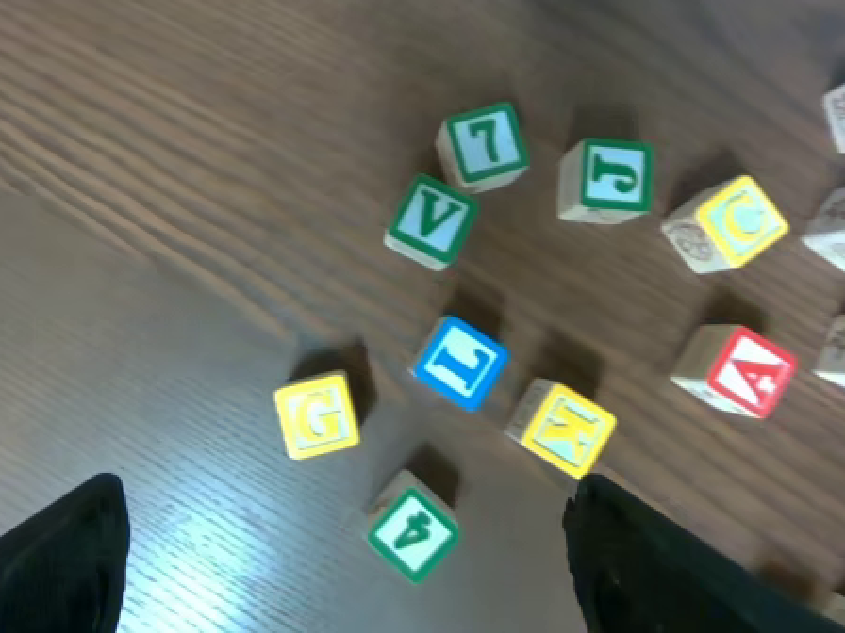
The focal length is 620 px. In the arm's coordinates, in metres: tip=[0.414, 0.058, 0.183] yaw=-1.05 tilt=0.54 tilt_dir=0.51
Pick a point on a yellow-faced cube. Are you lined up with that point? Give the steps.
Yellow-faced cube: at (314, 405)
Where the gripper would land: (337, 408)
Error right in the image ~ -0.009 m
Error up in the image ~ 0.002 m
Image right, in the arm's axes = (cos(yaw), sin(yaw)) = (cos(-1.05), sin(-1.05)) = (0.498, -0.867)
Image up, in the arm's axes = (-sin(yaw), cos(yaw)) = (0.867, 0.498)
Move = error right * image right + error up * image up = -0.009 * (0.498, -0.867) + 0.002 * (0.867, 0.498) = (-0.003, 0.009) m
Target = tip + move = (0.414, 0.058) + (-0.003, 0.009) = (0.411, 0.067) m
Length of the move = sqrt((-0.003)**2 + 0.009**2) = 0.009 m
Lined up (within 0.02 m)? 0.009 < 0.02, so yes
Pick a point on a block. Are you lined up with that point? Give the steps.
Block: at (734, 370)
Where the gripper would land: (337, 408)
Error right in the image ~ 0.164 m
Error up in the image ~ 0.017 m
Image right, in the arm's axes = (cos(yaw), sin(yaw)) = (cos(-1.05), sin(-1.05)) = (0.498, -0.867)
Image up, in the arm's axes = (-sin(yaw), cos(yaw)) = (0.867, 0.498)
Move = error right * image right + error up * image up = 0.164 * (0.498, -0.867) + 0.017 * (0.867, 0.498) = (0.096, -0.134) m
Target = tip + move = (0.414, 0.058) + (0.096, -0.134) = (0.510, -0.076) m
Length of the move = sqrt(0.096**2 + (-0.134)**2) = 0.165 m
Lined up (within 0.02 m)? 0.165 >= 0.02, so no
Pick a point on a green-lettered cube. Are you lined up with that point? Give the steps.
Green-lettered cube: at (604, 164)
Where the gripper would land: (337, 408)
Error right in the image ~ 0.112 m
Error up in the image ~ 0.103 m
Image right, in the arm's axes = (cos(yaw), sin(yaw)) = (cos(-1.05), sin(-1.05)) = (0.498, -0.867)
Image up, in the arm's axes = (-sin(yaw), cos(yaw)) = (0.867, 0.498)
Move = error right * image right + error up * image up = 0.112 * (0.498, -0.867) + 0.103 * (0.867, 0.498) = (0.145, -0.046) m
Target = tip + move = (0.414, 0.058) + (0.145, -0.046) = (0.559, 0.012) m
Length of the move = sqrt(0.145**2 + (-0.046)**2) = 0.152 m
Lined up (within 0.02 m)? 0.152 >= 0.02, so no
